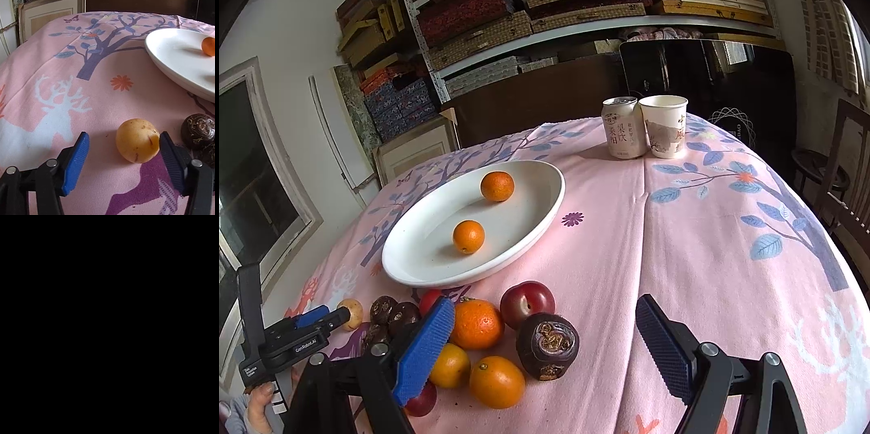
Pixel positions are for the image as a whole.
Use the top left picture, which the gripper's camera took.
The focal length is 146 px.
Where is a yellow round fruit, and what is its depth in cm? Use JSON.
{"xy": [137, 143], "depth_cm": 11.3}
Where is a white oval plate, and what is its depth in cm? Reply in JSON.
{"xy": [175, 54], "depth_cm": 26.8}
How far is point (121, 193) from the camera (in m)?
0.108
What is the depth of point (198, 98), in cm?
19.0
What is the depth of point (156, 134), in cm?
12.4
